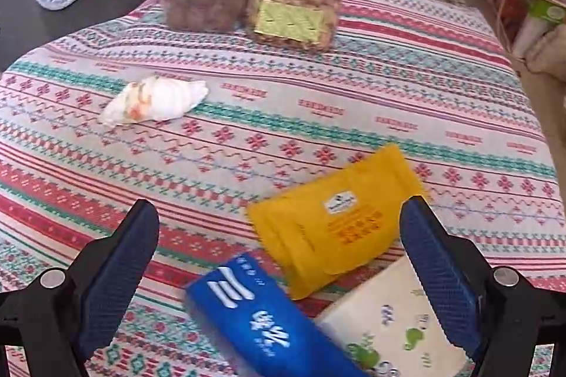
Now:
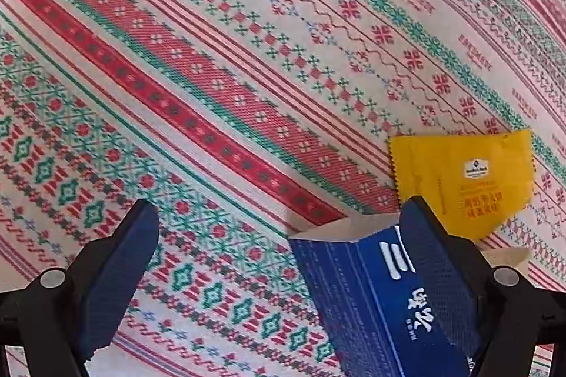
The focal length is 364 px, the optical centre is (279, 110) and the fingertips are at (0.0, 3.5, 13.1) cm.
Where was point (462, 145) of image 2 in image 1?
[317, 189]
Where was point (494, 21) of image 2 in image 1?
[332, 71]
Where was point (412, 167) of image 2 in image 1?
[270, 225]
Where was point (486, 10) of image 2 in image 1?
[322, 66]
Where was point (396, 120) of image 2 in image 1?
[250, 195]
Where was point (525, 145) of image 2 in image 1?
[395, 159]
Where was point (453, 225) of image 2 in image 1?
[328, 257]
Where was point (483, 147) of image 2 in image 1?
[341, 181]
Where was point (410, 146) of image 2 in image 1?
[264, 210]
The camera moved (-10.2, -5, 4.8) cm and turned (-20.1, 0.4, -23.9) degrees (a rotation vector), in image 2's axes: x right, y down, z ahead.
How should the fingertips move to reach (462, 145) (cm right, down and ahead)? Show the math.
In image 1: (317, 189)
Lens distortion: too large to triangulate
Estimated depth ≈ 21.8 cm
Right of the camera ≈ 12.1 cm
Down from the camera ≈ 2.4 cm
From the fingertips = (right, down, depth) - fingertips = (12.1, 2.4, 21.8) - (0.0, 3.5, 13.1) = (12.1, -1.1, 8.7) cm
If I closed now, would that point be between the fingertips? no
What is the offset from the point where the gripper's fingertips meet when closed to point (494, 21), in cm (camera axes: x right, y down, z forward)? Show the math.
In image 1: (332, 71)
Lens distortion: too large to triangulate
Estimated depth ≈ 26.8 cm
Right of the camera ≈ 18.6 cm
Down from the camera ≈ -7.7 cm
From the fingertips = (right, down, depth) - fingertips = (18.6, -7.7, 26.8) - (0.0, 3.5, 13.1) = (18.6, -11.2, 13.7) cm
If I closed now, would that point be between the fingertips? no
